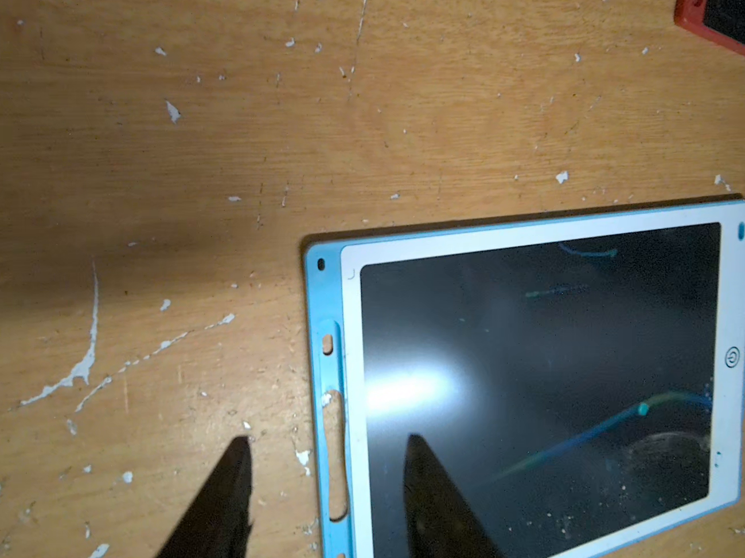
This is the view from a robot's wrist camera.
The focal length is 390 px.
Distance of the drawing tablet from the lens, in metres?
0.204 m
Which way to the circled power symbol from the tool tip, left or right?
right
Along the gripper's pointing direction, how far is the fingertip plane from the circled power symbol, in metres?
0.125 m
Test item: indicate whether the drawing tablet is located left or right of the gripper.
right
